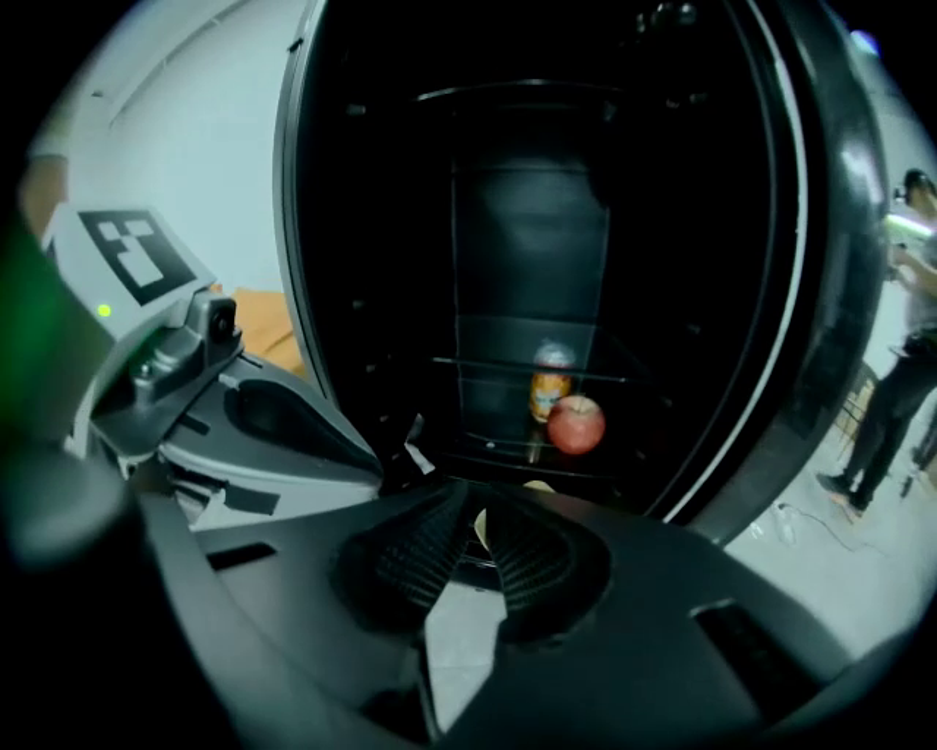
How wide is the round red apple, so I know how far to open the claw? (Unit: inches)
A grasp on the round red apple requires a jaw opening of about 3 inches.
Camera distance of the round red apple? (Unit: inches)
The range from the camera to the round red apple is 10 inches.
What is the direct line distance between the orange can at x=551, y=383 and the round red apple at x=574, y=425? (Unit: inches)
Straight-line distance, the orange can to the round red apple: 3 inches.
